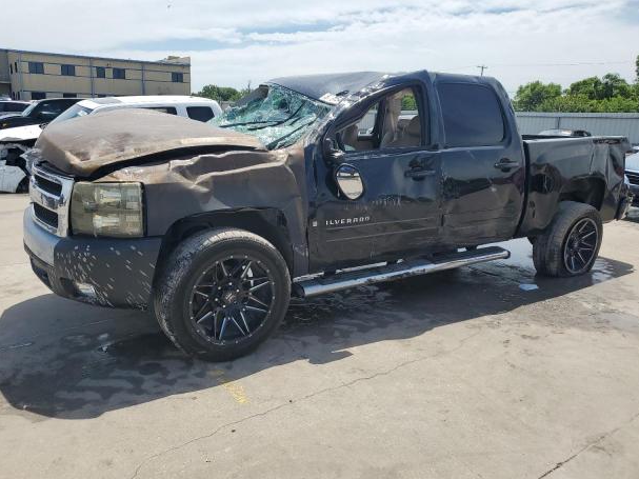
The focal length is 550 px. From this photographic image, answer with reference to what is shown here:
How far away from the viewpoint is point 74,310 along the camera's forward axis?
4.52 meters

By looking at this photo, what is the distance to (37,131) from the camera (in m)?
11.0

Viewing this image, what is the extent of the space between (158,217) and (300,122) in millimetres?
1461

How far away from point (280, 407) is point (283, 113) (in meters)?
2.45

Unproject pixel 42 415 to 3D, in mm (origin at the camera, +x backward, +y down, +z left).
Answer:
(-3006, 951, 1498)

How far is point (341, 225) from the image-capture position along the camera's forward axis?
13.4 ft

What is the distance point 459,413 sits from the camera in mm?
3159

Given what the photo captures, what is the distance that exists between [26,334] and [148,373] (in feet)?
3.87

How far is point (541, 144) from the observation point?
5.21 m

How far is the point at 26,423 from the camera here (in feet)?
9.59

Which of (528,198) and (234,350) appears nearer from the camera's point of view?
(234,350)

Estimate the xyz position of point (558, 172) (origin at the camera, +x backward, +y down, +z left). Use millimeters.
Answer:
(-5423, -659, -2335)

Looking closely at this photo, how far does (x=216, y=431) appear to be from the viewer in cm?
291

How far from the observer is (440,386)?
346 centimetres

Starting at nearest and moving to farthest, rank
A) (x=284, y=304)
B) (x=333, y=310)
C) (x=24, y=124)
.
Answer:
(x=284, y=304), (x=333, y=310), (x=24, y=124)

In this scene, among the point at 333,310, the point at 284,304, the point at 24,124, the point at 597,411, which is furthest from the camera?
the point at 24,124

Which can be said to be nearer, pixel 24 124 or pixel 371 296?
pixel 371 296

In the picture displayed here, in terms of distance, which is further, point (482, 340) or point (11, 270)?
point (11, 270)

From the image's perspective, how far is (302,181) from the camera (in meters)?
3.87

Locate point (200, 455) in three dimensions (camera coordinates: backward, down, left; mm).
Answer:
(-2699, 1047, 577)

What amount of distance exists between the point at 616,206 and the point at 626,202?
216mm

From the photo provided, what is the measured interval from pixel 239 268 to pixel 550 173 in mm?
3354

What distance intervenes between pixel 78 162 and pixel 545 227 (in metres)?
4.38
